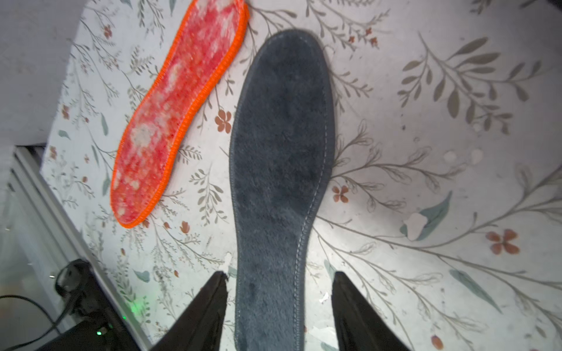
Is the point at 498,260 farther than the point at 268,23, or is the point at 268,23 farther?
the point at 268,23

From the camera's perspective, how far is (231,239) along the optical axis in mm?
176

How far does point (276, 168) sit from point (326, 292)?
0.311 feet

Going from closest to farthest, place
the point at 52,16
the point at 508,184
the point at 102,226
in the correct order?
the point at 508,184
the point at 102,226
the point at 52,16

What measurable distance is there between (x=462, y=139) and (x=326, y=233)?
0.319 ft

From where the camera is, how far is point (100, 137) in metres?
0.236

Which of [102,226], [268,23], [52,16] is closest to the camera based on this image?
[268,23]

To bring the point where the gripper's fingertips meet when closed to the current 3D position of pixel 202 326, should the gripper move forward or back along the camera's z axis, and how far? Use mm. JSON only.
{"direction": "back", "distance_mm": 26}

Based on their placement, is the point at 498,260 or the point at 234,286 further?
the point at 234,286

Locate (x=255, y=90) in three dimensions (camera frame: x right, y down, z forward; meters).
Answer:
(-0.018, -0.058, 0.149)

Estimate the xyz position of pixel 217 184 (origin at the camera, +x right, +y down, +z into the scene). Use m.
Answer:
(-0.055, 0.011, 0.177)

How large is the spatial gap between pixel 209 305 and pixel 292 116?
0.114m

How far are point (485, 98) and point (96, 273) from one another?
0.420 m

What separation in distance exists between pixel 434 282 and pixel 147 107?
263 mm

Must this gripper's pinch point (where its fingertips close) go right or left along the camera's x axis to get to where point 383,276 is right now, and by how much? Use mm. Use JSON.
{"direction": "right", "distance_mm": 70}

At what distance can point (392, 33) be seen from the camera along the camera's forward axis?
120mm

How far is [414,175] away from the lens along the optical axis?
0.122 meters

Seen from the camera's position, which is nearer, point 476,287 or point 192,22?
point 476,287

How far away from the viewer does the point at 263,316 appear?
163 mm

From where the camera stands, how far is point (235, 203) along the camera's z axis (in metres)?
0.168

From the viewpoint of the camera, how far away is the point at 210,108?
173 millimetres

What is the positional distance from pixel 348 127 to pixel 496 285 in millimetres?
119

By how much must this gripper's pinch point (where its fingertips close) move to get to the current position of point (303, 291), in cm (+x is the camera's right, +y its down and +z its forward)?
(1.9, 3.7, 5.9)

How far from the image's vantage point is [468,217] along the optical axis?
0.113m

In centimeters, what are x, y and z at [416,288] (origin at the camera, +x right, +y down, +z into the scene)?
(8.8, 6.9, 12.5)

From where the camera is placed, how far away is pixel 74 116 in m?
0.255

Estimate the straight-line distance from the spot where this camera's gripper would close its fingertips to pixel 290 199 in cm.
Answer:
6.0
